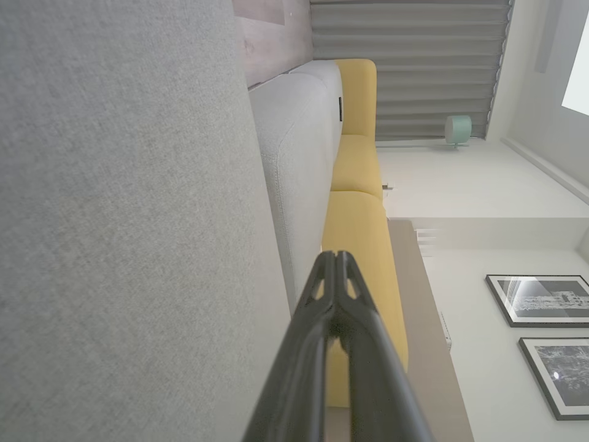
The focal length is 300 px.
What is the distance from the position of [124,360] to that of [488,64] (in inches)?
161.33

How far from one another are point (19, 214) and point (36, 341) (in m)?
0.051

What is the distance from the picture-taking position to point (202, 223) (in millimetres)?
242

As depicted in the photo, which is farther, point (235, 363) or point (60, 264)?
point (235, 363)

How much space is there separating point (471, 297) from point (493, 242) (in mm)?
597

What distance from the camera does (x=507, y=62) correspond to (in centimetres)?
300.3

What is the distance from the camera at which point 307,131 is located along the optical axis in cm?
88.8

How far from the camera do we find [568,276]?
66.75 inches

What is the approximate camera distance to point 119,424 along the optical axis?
0.535 ft

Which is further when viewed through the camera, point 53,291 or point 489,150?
point 489,150

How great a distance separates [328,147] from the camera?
1.330m

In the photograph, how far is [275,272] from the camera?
452 mm

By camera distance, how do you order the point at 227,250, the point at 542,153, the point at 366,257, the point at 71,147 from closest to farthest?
the point at 71,147 → the point at 227,250 → the point at 366,257 → the point at 542,153

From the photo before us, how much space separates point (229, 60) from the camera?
12.54 inches

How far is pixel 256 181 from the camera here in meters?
0.382

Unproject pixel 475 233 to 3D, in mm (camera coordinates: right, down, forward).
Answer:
(1307, 88, 2021)

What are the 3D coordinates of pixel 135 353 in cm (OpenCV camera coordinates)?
(-8.9, 7.5, 17.6)

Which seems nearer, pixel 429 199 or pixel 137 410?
pixel 137 410

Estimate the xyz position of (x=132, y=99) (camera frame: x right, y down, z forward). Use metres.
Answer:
(-0.088, -0.066, 0.177)

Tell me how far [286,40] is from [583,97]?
2.481 metres

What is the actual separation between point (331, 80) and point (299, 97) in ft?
3.017

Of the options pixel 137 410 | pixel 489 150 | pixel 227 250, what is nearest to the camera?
pixel 137 410

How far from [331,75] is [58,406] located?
204.5 cm
